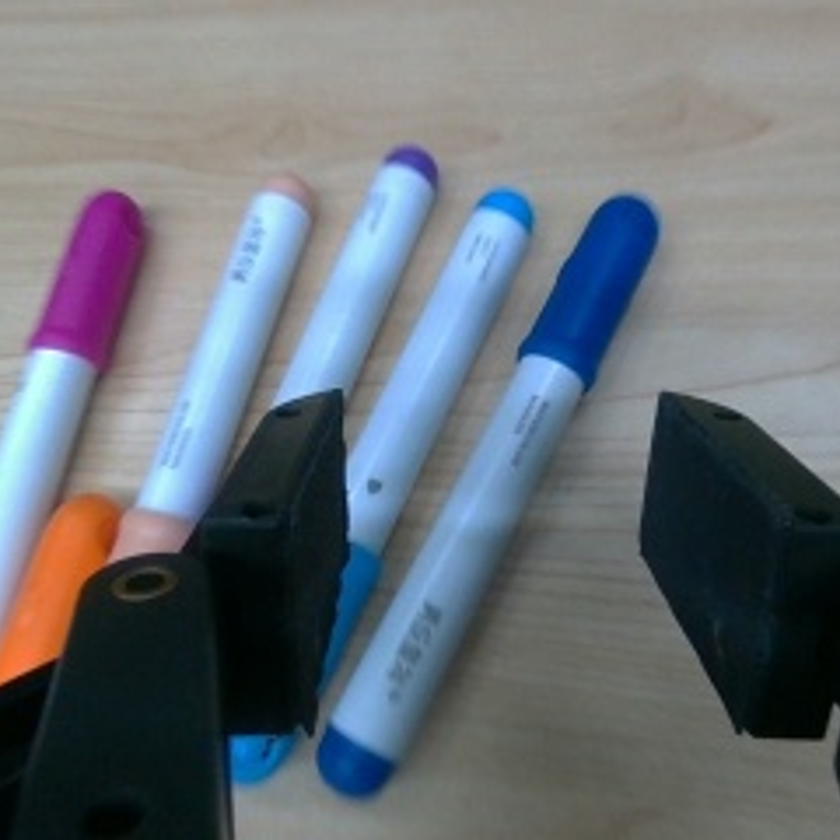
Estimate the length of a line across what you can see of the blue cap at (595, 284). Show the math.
True span ≈ 1.5 cm
Opposite edges: (564, 270), (627, 300)
Apparent span = √((627 - 564)² + (300 - 270)²) = 70 px
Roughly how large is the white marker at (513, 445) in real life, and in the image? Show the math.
True span ≈ 13.4 cm
Opposite edges: (340, 790), (638, 200)
Apparent span = √((638 - 340)² + (790 - 200)²) = 661 px
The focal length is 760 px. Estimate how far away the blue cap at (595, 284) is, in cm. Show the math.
Distance from the camera = focal length · true span / apparent span = 760 · 1.5 / 70 = 16.3 cm
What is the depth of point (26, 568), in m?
0.160
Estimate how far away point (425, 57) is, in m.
0.212
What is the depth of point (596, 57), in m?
0.203
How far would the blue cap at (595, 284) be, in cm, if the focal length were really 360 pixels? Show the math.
Distance from the camera = focal length · true span / apparent span = 360 · 1.5 / 70 = 7.7 cm
